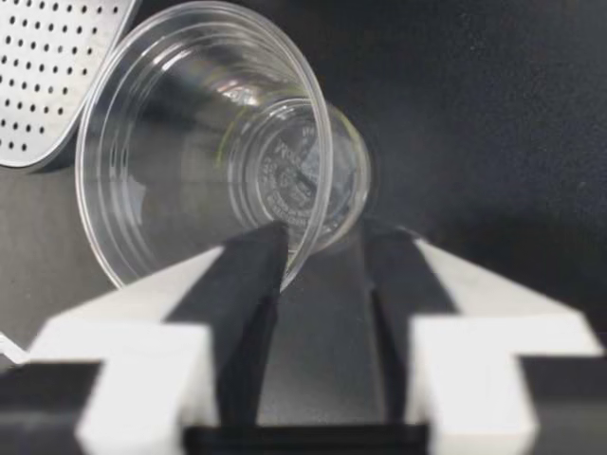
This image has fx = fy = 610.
- At what distance from the camera does the spot at pixel (101, 16) appear, in mm? Leave out the unit.
= 253
- What's the camera's distance to the spot at pixel (322, 403), in mm? Leave out the unit.
= 229
- How distant is the spot at pixel (599, 154) from the spot at pixel (300, 191), in mm? Leave out the unit.
= 100
- Let me know the depth of the spot at pixel (300, 191). [mm] Leave out the unit.
= 223
- For this photo, is the spot at pixel (425, 178) or the spot at pixel (516, 337) closer to the camera?
= spot at pixel (516, 337)
- Estimate the camera's range to the spot at pixel (517, 269). [mm] Leave out the unit.
= 198
